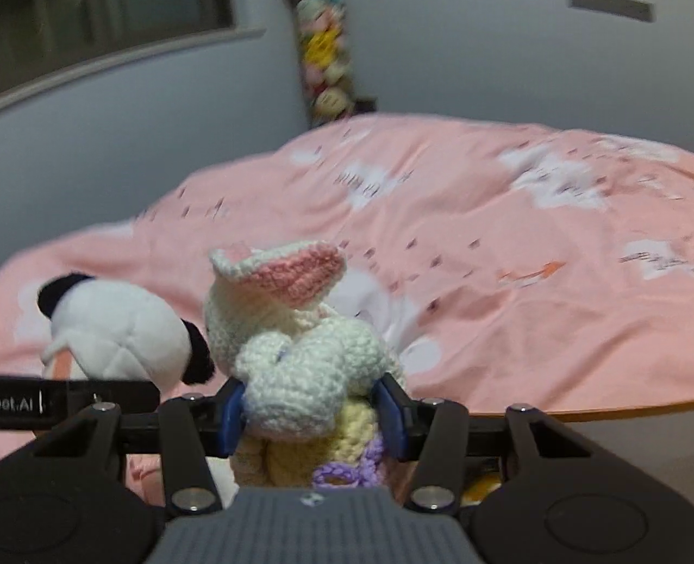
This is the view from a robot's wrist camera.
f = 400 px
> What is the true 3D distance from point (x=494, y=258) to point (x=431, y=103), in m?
Just about 1.725 meters.
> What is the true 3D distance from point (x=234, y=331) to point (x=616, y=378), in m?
Just about 0.344 meters.
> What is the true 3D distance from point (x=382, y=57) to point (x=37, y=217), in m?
Just about 1.809 meters.
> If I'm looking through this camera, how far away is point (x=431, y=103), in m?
Looks like 1.968 meters.
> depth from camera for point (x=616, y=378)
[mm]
It's about 308 millimeters away.
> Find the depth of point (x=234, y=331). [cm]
Approximately 13.3 centimeters.
